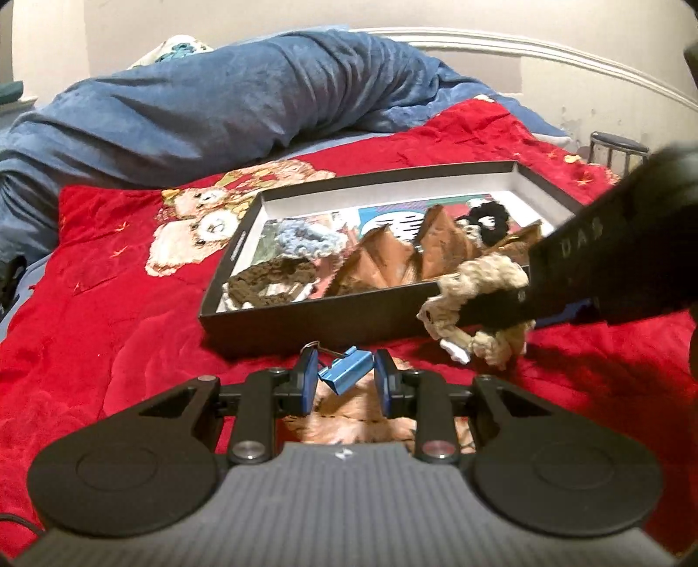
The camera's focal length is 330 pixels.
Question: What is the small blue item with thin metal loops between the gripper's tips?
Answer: It is a binder clip.

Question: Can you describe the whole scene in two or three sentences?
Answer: A red cover with teddy bear pictures is spread out, with a rumpled blue cover behind it against a pale wall. On it sits an open box with a dark rim, holding scrunchies and shiny brown crumpled material. In the foreground, a black and grey gripper holds a small clip, while a second dark gripper at the right holds a cream scrunchie.

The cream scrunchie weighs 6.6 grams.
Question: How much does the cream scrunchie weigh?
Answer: 6.6 grams

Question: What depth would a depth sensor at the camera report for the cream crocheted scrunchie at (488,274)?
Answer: 15.5 cm

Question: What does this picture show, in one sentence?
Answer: A gripper holds a small blue clip in front of a shallow black-rimmed box of scrunchies and crumpled brown pieces on a red bedspread.

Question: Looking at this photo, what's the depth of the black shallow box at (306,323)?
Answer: 19.1 cm

